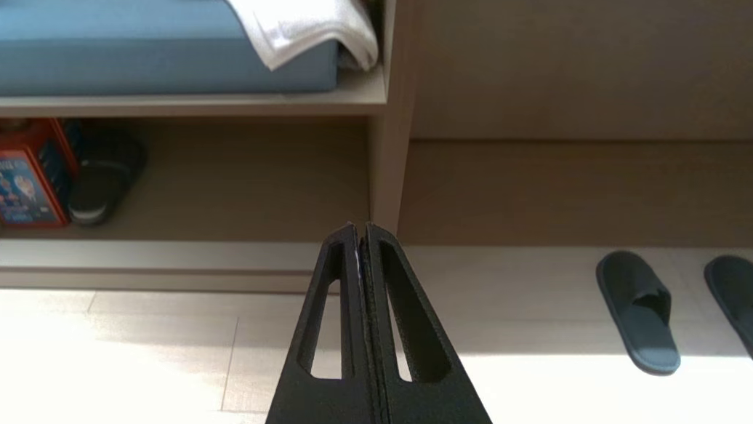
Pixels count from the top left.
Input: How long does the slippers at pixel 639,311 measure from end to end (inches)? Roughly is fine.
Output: 11 in
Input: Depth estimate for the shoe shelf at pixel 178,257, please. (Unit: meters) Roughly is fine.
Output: 0.95 m
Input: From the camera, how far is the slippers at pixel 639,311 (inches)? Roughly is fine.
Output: 35 in
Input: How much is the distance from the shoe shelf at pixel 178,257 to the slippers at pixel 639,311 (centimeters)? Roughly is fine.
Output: 89 cm
